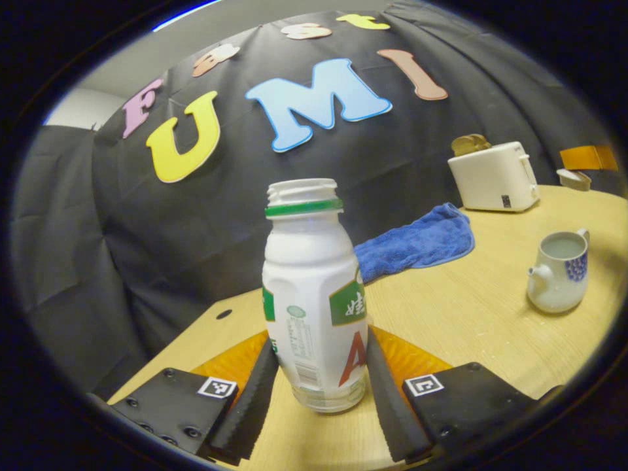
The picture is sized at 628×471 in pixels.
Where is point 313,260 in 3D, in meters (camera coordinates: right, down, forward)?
(0.000, 0.012, 0.088)

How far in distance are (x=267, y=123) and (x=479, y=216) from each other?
63.8 cm

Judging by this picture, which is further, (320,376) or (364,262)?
(364,262)

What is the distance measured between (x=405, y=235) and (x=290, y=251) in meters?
0.403

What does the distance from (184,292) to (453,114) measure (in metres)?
1.166

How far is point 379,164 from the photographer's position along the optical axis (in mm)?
510

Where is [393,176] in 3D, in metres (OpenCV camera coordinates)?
(0.213, -0.180, 0.515)

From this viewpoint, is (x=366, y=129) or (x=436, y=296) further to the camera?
(x=366, y=129)

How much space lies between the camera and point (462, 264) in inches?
10.60

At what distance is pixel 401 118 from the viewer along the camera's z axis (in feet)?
1.519

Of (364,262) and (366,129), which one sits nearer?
(364,262)

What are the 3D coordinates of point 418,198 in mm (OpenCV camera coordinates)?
(289, -118, 523)

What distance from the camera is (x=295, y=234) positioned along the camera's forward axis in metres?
0.091

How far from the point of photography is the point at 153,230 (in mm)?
627

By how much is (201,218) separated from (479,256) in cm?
71.4

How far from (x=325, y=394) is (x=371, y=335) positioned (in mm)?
54

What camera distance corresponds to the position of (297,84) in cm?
46.8

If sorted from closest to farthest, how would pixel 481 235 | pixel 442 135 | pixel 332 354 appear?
pixel 332 354 → pixel 481 235 → pixel 442 135

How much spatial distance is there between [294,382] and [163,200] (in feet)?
2.496

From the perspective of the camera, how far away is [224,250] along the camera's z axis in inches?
23.97

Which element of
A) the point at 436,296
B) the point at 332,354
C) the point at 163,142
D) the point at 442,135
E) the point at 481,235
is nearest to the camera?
the point at 332,354

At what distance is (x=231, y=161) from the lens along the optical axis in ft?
1.783

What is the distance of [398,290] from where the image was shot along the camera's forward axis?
0.292m
